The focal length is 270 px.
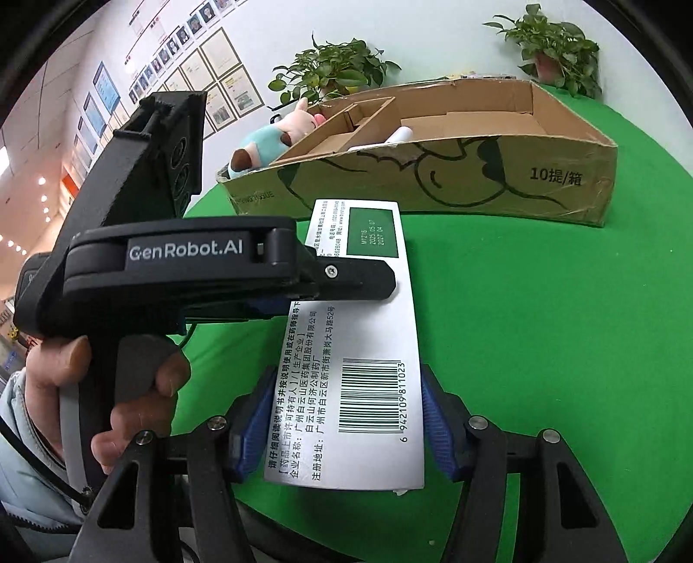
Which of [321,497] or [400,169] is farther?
[400,169]

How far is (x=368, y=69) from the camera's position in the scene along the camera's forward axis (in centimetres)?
82.5

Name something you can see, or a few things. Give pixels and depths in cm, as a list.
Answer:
- plush toy (273, 138): 24.9 cm

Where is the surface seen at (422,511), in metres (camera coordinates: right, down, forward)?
(0.036, 0.100, 0.092)

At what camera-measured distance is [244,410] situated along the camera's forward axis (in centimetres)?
7.7

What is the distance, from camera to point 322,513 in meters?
0.104

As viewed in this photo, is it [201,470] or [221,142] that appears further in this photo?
[221,142]

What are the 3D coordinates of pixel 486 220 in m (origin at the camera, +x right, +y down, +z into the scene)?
(0.115, -0.065, 0.192)

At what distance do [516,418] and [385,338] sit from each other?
82mm

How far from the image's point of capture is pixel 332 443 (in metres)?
0.082

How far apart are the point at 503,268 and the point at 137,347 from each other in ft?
0.689

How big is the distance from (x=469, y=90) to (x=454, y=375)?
485mm

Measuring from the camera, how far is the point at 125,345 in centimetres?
7.3

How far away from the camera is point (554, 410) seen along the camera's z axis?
0.315 feet

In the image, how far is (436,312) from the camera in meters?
0.159

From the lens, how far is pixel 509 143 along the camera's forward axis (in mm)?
129

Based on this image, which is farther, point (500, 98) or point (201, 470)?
point (500, 98)

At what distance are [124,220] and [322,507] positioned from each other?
15.3 centimetres
